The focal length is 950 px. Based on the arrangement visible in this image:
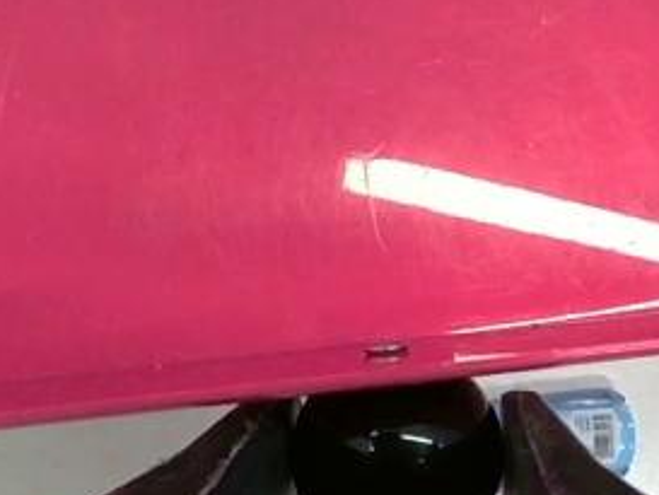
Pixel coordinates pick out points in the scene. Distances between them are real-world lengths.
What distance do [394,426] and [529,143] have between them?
5.7 centimetres

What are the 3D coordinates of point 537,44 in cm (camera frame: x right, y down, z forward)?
(3.7, -3.5, 16.5)

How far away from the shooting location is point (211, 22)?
0.546ft

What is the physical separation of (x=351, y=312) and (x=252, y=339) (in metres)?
0.018

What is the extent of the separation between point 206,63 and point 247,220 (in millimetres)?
28

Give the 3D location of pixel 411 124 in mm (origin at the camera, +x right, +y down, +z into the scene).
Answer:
(15, -21, 167)

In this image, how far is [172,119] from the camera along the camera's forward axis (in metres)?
0.168

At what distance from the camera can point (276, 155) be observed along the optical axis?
0.553 feet

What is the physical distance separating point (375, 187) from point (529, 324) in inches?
1.46

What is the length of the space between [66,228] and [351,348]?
0.053 m

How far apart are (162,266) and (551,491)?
9.4 cm

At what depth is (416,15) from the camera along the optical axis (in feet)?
0.544

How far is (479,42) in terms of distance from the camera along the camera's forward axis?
0.544ft

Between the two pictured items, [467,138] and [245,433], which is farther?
[467,138]

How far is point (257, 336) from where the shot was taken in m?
0.172

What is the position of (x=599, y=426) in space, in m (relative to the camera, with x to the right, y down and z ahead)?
(0.080, 0.053, 0.270)

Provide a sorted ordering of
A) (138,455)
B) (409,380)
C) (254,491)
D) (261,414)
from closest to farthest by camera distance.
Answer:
1. (254,491)
2. (261,414)
3. (409,380)
4. (138,455)

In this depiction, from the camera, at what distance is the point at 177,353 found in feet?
0.565

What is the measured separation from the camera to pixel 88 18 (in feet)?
0.544

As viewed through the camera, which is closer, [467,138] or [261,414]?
[261,414]

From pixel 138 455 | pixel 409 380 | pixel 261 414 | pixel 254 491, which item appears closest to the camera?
pixel 254 491

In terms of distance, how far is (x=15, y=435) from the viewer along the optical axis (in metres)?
0.288

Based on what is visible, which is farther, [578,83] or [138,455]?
[138,455]
